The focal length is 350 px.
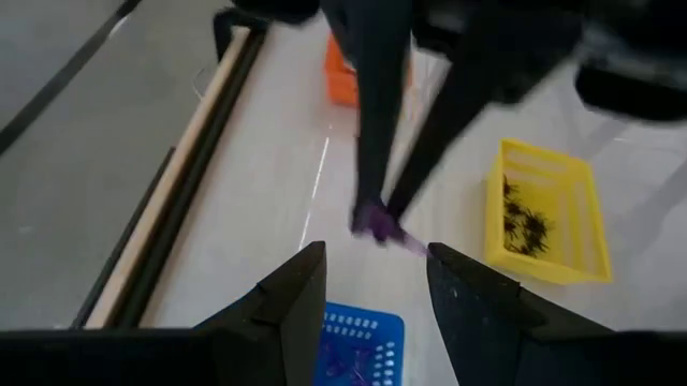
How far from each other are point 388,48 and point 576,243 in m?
0.38

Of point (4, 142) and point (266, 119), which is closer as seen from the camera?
point (266, 119)

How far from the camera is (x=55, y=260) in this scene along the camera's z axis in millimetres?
1124

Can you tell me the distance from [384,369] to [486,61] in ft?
0.83

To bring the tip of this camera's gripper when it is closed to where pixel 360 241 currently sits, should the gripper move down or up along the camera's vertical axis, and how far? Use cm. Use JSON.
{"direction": "down", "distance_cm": 2.9}

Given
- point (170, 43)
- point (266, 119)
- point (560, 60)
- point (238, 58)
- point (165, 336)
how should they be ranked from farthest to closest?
point (170, 43) > point (238, 58) > point (266, 119) > point (560, 60) > point (165, 336)

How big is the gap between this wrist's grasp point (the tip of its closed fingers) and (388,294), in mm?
253

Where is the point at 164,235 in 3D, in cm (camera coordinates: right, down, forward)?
(-17.8, 3.8, 33.8)

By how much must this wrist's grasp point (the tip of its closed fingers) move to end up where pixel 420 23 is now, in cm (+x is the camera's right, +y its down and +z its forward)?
(1.7, -8.2, 1.6)

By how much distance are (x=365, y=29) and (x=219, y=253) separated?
29.6 cm

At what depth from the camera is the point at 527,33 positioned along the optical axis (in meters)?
0.09

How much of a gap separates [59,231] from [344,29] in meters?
1.46

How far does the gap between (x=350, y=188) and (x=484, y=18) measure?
12.51 inches

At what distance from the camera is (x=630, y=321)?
0.37 metres

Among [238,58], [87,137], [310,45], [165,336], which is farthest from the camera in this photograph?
[87,137]

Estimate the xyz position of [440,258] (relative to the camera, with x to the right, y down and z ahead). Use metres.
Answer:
(0.025, 0.017, 0.093)

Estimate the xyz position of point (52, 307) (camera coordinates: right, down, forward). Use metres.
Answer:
(-0.897, 0.337, 1.048)

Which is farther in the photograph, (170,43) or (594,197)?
(170,43)

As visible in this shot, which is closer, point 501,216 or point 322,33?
point 501,216

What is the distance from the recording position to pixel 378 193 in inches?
4.47

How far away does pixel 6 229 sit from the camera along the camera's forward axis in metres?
1.16

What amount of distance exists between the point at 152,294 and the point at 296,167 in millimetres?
197

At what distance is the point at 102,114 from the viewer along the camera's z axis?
4.838 ft

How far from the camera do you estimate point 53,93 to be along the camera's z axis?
1.50m

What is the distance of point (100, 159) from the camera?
53.16 inches

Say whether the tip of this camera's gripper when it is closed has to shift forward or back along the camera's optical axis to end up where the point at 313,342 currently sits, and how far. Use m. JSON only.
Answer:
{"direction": "back", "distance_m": 0.025}

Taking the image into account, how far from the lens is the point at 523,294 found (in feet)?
0.23
